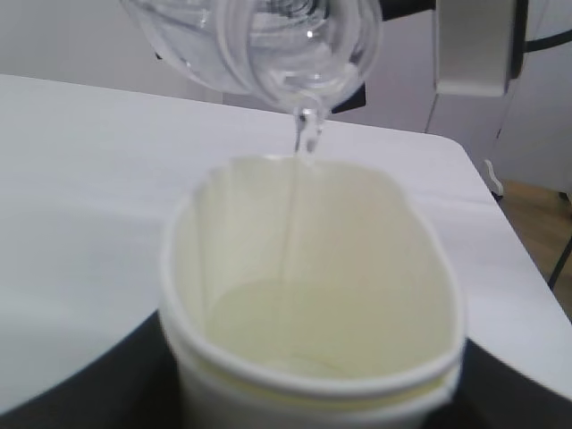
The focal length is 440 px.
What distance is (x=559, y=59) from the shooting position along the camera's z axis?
1.388 meters

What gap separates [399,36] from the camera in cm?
133.6

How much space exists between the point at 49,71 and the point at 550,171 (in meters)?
1.590

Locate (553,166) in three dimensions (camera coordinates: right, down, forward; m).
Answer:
(0.948, -0.118, 1.572)

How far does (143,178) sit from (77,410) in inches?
12.26

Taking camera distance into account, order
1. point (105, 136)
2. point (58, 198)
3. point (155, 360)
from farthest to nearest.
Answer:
1. point (105, 136)
2. point (58, 198)
3. point (155, 360)

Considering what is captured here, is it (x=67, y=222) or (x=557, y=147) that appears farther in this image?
(x=557, y=147)

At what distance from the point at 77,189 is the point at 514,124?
4.950 feet

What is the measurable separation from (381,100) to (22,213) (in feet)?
4.210

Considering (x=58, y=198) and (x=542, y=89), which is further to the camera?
(x=542, y=89)

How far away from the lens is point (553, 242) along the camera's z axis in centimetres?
135.9

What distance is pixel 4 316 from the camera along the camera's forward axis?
0.729 ft

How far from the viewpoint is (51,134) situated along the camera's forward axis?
40.8 cm

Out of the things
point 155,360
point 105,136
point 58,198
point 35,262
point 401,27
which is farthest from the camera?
point 401,27

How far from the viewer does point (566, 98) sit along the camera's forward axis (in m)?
1.446

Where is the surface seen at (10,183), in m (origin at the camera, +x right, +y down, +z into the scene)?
(-0.204, -0.012, 0.329)

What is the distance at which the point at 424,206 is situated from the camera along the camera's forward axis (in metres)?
0.362

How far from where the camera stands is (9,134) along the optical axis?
0.401m

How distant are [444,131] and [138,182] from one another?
1.352 metres

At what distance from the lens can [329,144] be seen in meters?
0.460

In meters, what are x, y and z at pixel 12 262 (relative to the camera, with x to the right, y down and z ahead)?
(-0.158, 0.036, 0.256)

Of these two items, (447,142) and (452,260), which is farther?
(447,142)
